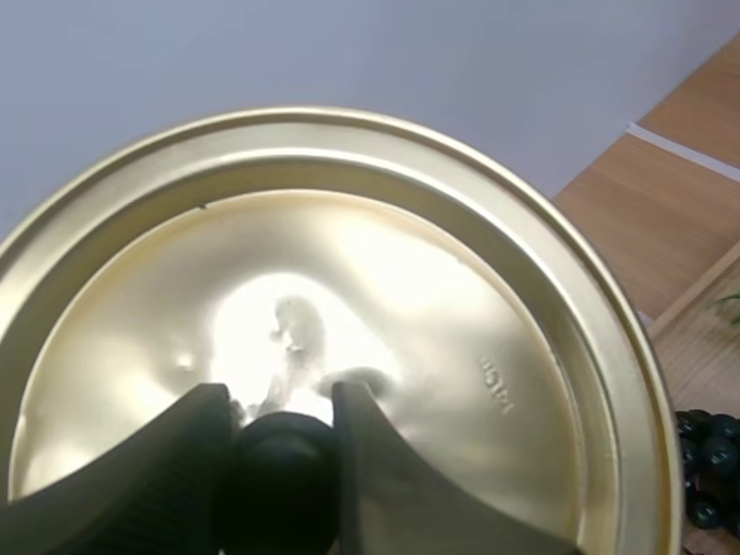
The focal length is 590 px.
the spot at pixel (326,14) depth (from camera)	0.290m
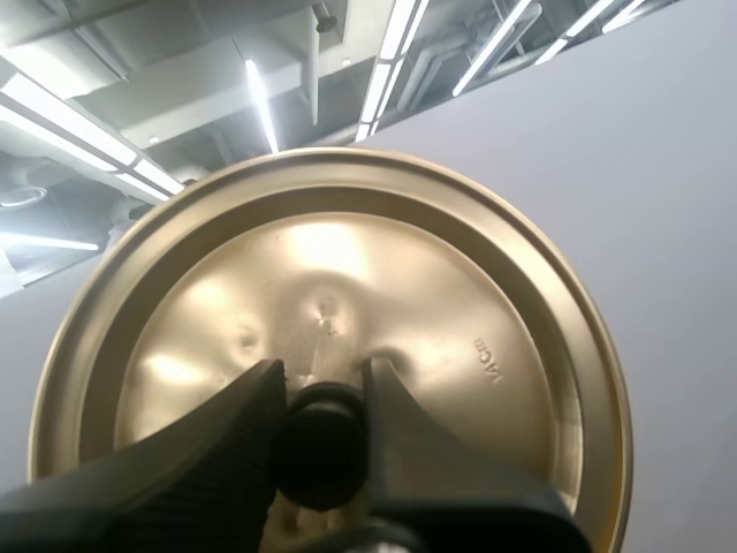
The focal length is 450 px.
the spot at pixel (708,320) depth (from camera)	0.446m
